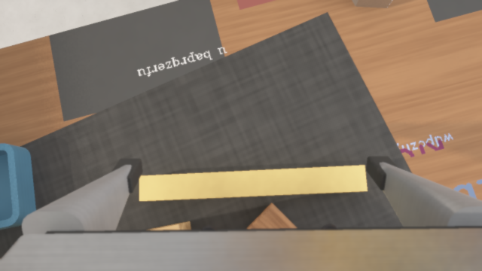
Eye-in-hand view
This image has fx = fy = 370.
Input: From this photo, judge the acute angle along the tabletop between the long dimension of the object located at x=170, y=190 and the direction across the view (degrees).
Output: 2
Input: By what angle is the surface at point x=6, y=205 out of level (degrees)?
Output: 0
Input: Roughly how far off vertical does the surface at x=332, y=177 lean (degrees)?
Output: 90
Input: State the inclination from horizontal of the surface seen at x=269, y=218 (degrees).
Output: 0
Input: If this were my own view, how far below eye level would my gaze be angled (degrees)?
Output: 80
